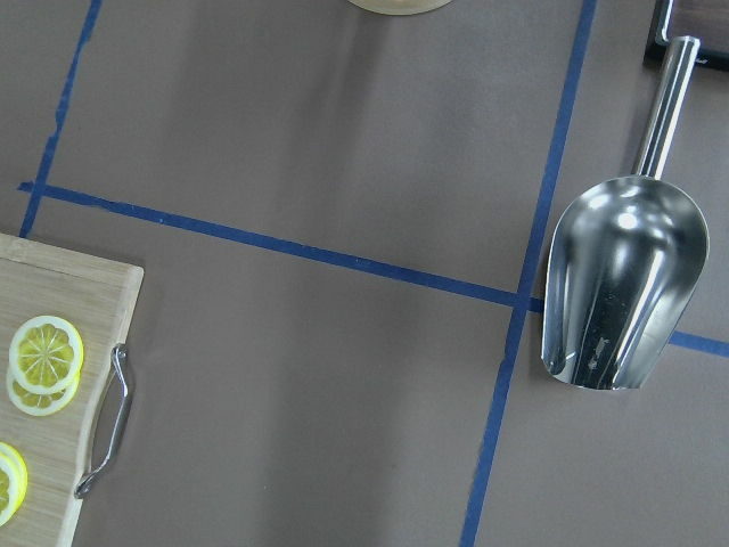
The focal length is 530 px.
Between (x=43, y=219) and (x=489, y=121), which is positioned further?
(x=43, y=219)

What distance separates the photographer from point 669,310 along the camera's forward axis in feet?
1.142

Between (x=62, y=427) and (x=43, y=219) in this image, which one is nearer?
(x=62, y=427)

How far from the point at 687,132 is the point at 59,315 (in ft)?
1.622

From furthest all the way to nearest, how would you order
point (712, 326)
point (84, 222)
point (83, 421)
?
point (84, 222), point (83, 421), point (712, 326)

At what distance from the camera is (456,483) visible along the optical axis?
37.9 cm

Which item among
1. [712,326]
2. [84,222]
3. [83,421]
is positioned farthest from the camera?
[84,222]

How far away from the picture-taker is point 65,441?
1.304 feet

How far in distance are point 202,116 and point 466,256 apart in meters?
0.241

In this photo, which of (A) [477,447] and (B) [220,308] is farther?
(B) [220,308]

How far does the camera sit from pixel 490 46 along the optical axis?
1.349 ft

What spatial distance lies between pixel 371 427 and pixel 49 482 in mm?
247

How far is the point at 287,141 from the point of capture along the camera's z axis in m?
0.419

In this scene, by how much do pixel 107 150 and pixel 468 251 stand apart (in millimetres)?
305

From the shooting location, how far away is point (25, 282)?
16.28 inches

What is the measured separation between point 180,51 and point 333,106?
139 millimetres

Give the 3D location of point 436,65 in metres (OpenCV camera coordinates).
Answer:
(0.056, -0.162, 0.414)

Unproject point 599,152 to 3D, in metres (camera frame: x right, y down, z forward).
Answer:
(0.175, -0.090, 0.394)

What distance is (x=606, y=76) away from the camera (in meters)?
0.399

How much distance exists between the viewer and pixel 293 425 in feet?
1.296

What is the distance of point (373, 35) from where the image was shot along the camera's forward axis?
1.384 feet

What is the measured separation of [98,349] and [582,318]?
1.166 ft

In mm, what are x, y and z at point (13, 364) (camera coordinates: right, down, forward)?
(-268, 70, 399)
